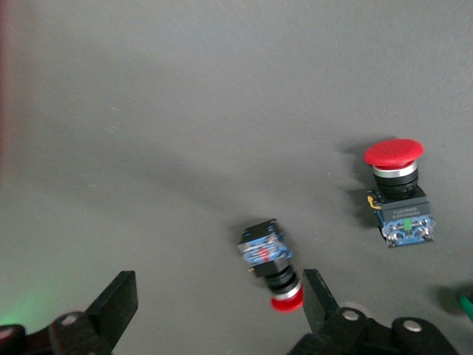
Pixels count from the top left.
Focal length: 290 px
- side-to-side offset of the red-capped button at (392, 154) from fingertips
(Unit: cm)
- 11.8cm right
- Gripper-frame vertical error to the red-capped button at (392, 154), in cm?
- 7.7cm up
- How far does the camera sit from the red-capped button at (392, 154), in cm?
- 20.1cm
